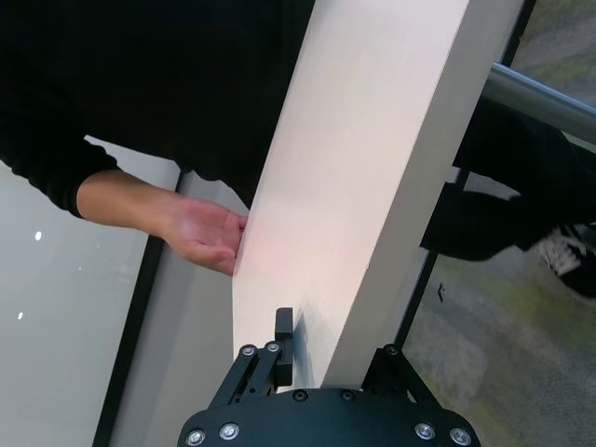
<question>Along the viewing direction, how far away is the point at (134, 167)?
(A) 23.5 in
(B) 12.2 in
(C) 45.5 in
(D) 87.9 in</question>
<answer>C</answer>
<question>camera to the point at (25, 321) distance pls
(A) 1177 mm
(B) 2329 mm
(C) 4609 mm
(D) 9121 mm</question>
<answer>A</answer>
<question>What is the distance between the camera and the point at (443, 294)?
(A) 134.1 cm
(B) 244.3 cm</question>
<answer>A</answer>
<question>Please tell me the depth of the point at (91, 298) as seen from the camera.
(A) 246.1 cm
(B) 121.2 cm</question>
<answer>B</answer>
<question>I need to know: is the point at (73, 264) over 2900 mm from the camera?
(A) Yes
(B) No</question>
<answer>B</answer>
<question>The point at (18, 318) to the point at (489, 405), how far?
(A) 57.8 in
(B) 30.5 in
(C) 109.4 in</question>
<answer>A</answer>
